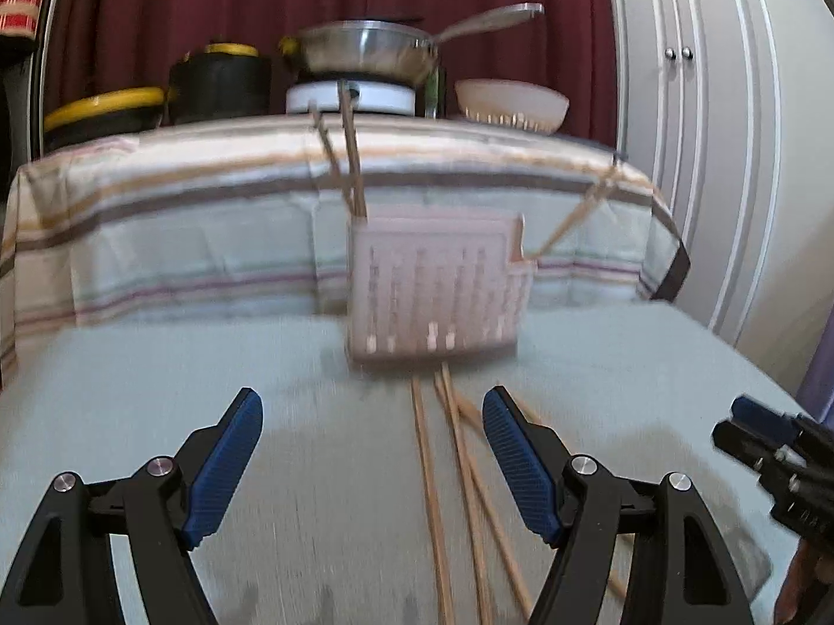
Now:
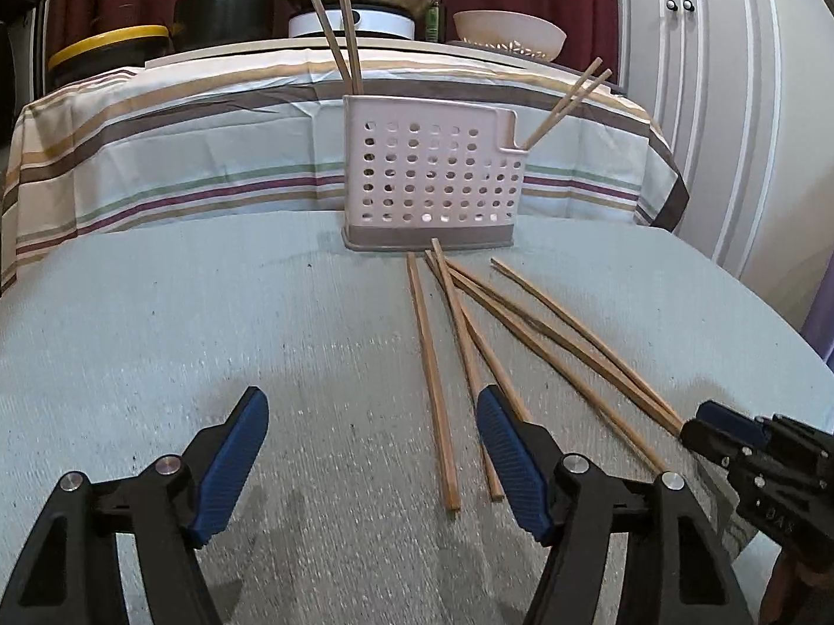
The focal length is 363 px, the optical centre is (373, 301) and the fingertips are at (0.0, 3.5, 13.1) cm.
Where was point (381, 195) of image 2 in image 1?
[385, 322]
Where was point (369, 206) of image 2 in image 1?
[374, 334]
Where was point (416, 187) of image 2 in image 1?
[421, 313]
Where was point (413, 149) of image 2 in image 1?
[418, 275]
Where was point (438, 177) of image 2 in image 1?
[444, 301]
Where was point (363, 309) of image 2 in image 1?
[367, 449]
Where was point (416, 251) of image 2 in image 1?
[421, 376]
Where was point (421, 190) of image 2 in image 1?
[426, 315]
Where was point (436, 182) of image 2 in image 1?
[441, 306]
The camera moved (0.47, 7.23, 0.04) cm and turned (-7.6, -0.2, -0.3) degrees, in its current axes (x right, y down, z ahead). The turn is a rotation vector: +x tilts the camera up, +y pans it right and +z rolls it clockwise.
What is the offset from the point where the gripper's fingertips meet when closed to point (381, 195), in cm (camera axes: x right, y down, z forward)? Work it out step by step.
Match in image 1: (385, 322)
Lens distortion: small
With the camera's turn undone = (385, 322) rotated by (7.6, 0.2, 0.3) degrees = (386, 274)
Disparity in y = 274 - 195 = 79 px
Pixels from centre = 274 - 301 = -27 px
Depth = (focal length * move down - pixels from centre * move ahead) / disparity = (363 * 7.23 - (-27) * 0.04) / 79 = (2624.49 - (-1.08)) / 79 = 2625.57 / 79 = 33.2 cm
Right of the camera ≈ 0.7 cm
Down from the camera ≈ -10.0 cm
From the fingertips = (right, down, depth) - fingertips = (0.7, -10.0, 33.2) - (0.0, 3.5, 13.1) = (0.7, -13.5, 20.1) cm
Between the fingers? no
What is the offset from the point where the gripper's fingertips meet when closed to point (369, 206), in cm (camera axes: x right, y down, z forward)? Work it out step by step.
Match in image 1: (374, 334)
Lens distortion: small
With the camera's turn undone = (374, 334) rotated by (7.6, 0.2, 0.3) degrees = (375, 286)
Disparity in y = 286 - 206 = 80 px
Pixels from centre = 286 - 301 = -15 px
Depth = (focal length * move down - pixels from centre * move ahead) / disparity = (363 * 7.23 - (-15) * 0.04) / 80 = (2624.49 - (-0.6)) / 80 = 2625.09 / 80 = 32.8 cm
Right of the camera ≈ -0.4 cm
Down from the camera ≈ -8.8 cm
From the fingertips = (right, down, depth) - fingertips = (-0.4, -8.8, 32.8) - (0.0, 3.5, 13.1) = (-0.4, -12.3, 19.7) cm
Between the fingers? no
